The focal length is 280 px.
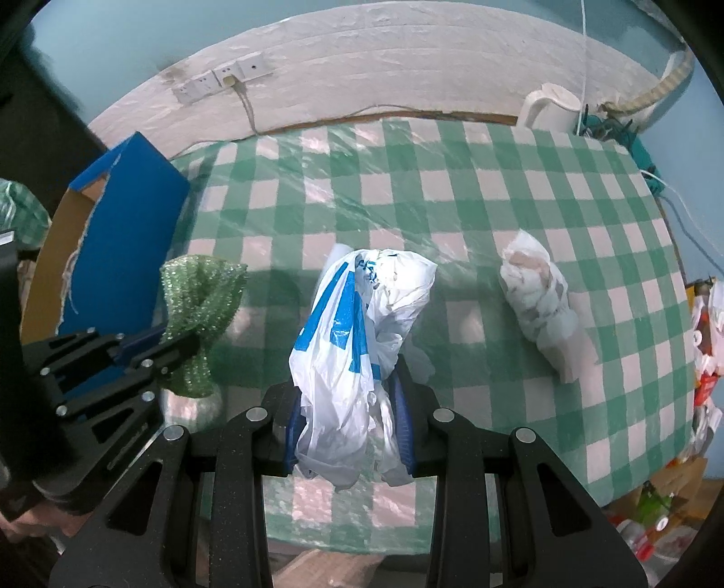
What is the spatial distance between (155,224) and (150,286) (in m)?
0.07

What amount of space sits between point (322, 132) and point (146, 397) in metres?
0.29

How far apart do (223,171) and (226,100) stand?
65.3cm

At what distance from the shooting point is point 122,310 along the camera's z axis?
0.659 ft

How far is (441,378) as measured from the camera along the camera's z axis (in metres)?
0.20

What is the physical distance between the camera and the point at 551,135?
8.87 inches

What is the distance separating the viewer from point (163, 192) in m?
0.25

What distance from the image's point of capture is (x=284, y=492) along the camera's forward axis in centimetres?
17.1

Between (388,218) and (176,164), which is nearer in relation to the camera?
(388,218)

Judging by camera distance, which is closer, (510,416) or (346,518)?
(346,518)

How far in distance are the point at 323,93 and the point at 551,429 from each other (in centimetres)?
89.9

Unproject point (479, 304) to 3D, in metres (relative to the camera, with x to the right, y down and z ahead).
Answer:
(0.106, 0.009, 0.211)

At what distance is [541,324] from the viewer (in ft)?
0.54

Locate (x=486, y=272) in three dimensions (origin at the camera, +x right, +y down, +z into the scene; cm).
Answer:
(11.6, -1.7, 21.8)

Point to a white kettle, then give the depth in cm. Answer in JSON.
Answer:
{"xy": [552, 109], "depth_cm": 42.9}

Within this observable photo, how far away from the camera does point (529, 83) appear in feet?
1.69

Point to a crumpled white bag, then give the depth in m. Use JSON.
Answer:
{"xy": [543, 308], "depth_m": 0.163}

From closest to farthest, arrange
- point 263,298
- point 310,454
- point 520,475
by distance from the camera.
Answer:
point 520,475 → point 310,454 → point 263,298

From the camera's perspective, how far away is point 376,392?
8.7 centimetres
